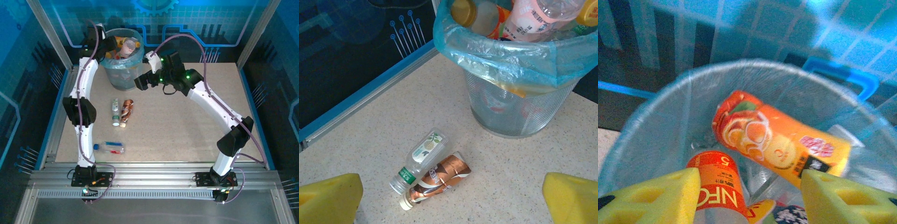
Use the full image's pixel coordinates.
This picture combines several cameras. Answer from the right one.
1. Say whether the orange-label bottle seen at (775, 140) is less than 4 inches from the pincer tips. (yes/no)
Yes
